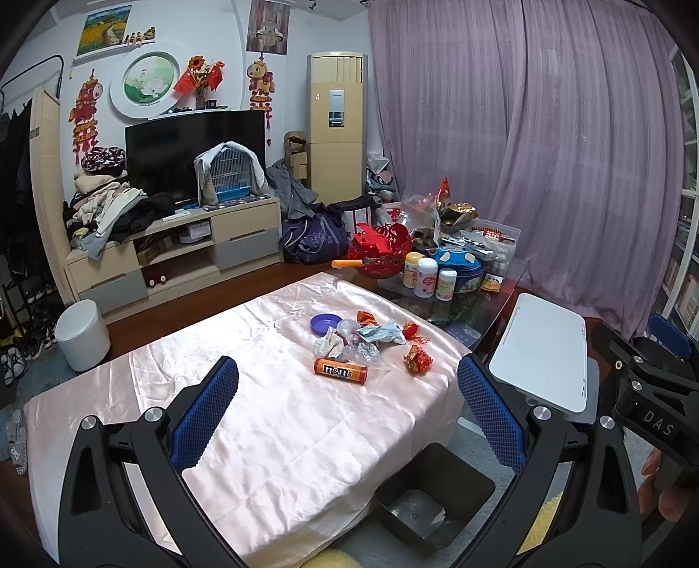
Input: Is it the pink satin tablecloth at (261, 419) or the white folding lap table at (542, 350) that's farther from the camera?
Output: The white folding lap table, it's more distant.
